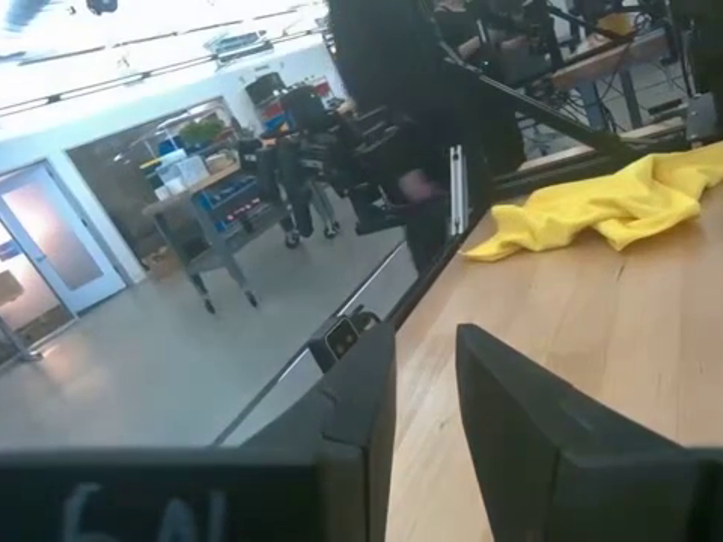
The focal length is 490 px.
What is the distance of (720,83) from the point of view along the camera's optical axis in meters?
0.586

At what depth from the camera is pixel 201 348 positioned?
3.341 meters

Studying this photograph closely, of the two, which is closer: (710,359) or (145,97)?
(710,359)

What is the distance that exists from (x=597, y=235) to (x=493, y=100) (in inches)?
12.01

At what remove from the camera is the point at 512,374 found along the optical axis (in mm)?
81

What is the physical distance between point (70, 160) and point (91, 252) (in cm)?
87.2

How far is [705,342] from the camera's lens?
329mm

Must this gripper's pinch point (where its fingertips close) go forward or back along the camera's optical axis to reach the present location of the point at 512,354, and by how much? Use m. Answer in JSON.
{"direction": "back", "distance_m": 0.019}

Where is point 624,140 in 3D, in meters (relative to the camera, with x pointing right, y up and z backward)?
(0.378, 0.187, -0.687)

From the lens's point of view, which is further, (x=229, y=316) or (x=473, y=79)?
(x=229, y=316)

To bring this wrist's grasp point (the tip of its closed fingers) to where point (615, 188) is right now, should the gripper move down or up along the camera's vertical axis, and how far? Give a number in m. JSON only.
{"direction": "up", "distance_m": 0.113}

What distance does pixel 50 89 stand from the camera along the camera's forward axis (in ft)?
14.612

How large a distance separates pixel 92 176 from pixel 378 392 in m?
5.389

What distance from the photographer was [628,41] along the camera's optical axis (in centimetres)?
170.8

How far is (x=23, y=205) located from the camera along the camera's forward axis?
177.61 inches

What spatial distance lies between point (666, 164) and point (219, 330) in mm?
3325

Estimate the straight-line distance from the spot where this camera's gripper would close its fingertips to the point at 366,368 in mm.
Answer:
30

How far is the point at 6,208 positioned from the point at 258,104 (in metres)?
2.447

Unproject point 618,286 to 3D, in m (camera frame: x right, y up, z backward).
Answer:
(0.232, -0.014, -0.433)

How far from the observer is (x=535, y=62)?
1.976 metres

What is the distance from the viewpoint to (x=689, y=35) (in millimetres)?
564

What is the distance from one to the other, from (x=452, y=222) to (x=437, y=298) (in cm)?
23.6

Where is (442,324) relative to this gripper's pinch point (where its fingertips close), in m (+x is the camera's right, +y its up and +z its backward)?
(0.071, -0.038, -0.411)

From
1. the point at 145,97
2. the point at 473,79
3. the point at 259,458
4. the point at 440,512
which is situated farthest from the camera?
the point at 145,97

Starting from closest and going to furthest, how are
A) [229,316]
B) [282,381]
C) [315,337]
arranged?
[315,337] → [282,381] → [229,316]

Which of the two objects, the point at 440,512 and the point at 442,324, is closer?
the point at 440,512

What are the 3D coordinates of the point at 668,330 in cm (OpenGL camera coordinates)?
(22.9, -4.4, -35.6)
